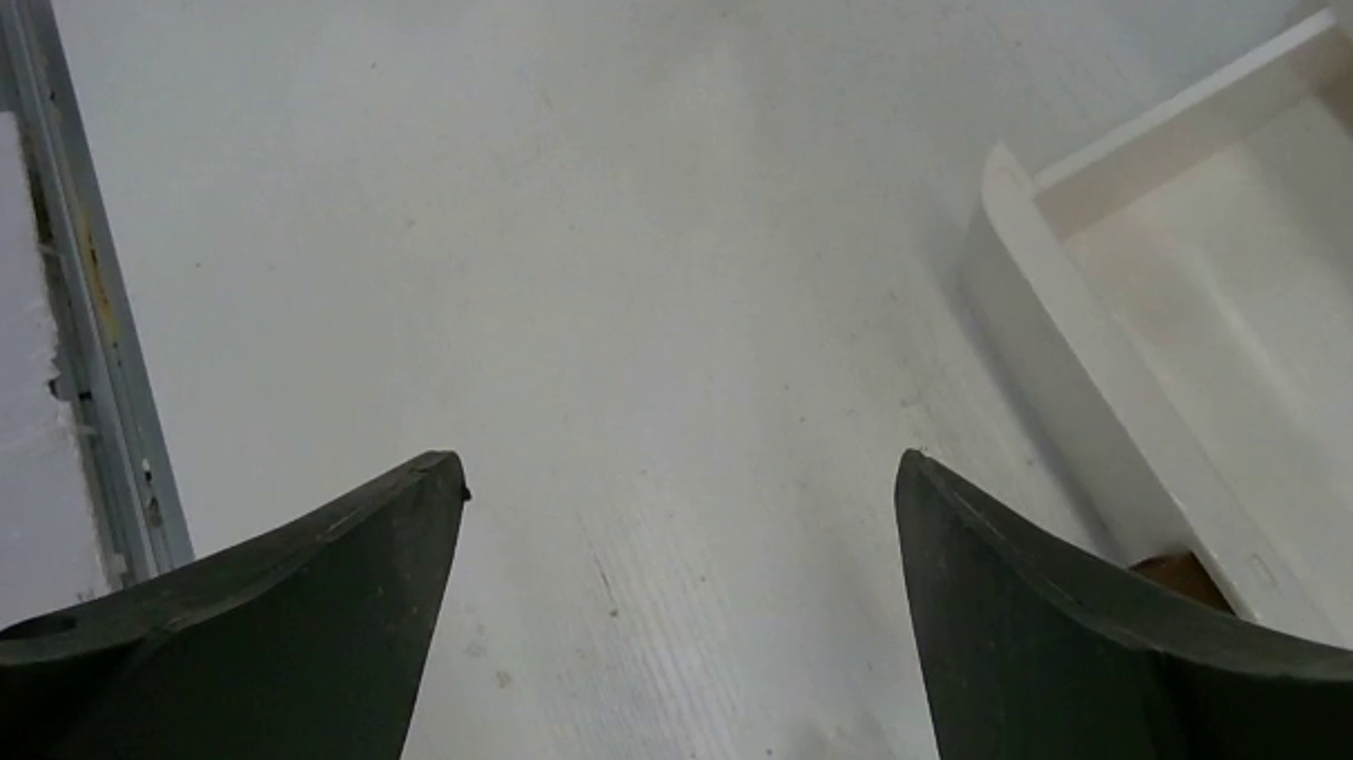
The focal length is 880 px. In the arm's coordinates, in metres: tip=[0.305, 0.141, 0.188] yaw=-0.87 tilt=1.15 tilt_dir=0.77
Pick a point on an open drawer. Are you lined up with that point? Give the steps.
Open drawer: pixel (1204, 324)
Going straight down, the gripper lands at: (769, 547)
Offset right in the picture ≈ 0.154 m
Offset up in the picture ≈ 0.077 m
Picture right, in the arm's axes = (cos(yaw), sin(yaw)) = (cos(-0.87), sin(-0.87)) = (0.645, -0.764)
Picture up, in the arm's axes = (-sin(yaw), cos(yaw)) = (0.764, 0.645)
Move = offset right × picture right + offset up × picture up = 0.154 × (0.645, -0.764) + 0.077 × (0.764, 0.645) = (0.158, -0.068) m
Target = tip + move = (0.305, 0.141) + (0.158, -0.068) = (0.463, 0.073) m
Length of the move = √(0.158² + (-0.068)²) = 0.172 m
Lined up (within 0.02 m)? 0.172 ≥ 0.02, so no
